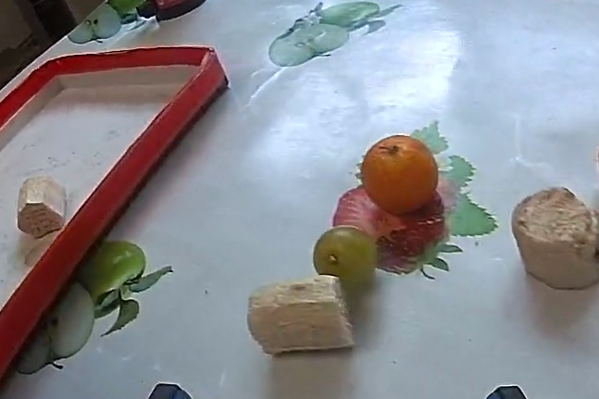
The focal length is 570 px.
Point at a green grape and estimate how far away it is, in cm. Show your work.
Position in the image: (345, 255)
Edges: (318, 240), (374, 271)
Apparent size = sqrt((374 - 318)**2 + (271 - 240)**2) = 64 px
Real size ~ 2.5 cm
Depth = focal length * real size / apparent size = 570 * 2.5 / 64 = 22.3 cm
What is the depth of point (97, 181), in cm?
34.0
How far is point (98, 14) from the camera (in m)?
0.516
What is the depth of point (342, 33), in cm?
38.7
